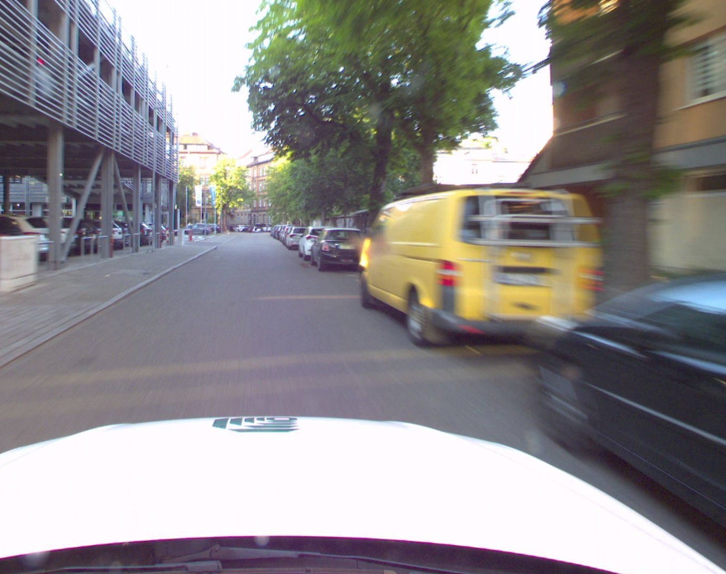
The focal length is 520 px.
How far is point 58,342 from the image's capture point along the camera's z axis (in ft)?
20.5

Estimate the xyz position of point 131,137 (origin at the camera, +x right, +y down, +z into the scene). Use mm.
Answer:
(-10212, -6489, 20861)

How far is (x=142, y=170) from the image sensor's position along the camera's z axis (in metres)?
28.1

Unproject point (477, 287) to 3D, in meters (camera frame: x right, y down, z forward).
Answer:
(1.20, -0.03, 6.28)

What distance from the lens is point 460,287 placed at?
20.5 ft

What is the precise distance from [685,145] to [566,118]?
5.72m

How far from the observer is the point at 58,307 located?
8.48 metres

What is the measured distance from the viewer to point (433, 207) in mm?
6737

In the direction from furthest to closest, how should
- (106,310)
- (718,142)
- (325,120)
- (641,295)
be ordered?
(325,120), (718,142), (106,310), (641,295)

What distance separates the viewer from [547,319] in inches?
169

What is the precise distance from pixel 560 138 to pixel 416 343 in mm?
12095

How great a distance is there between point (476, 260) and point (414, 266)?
4.45 ft

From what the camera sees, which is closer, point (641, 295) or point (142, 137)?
point (641, 295)

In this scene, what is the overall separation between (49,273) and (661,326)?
45.1ft

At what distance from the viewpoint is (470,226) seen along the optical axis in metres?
6.74

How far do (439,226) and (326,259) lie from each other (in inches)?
418

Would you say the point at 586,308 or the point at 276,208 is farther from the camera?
the point at 276,208

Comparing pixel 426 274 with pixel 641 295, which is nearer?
pixel 641 295

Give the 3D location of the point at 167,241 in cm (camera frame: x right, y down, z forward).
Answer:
(-1394, -305, 3471)

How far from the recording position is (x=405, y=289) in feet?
24.2

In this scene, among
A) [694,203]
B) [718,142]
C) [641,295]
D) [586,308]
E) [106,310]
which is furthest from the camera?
[694,203]

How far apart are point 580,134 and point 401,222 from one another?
10.2 m

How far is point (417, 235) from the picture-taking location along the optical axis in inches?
278
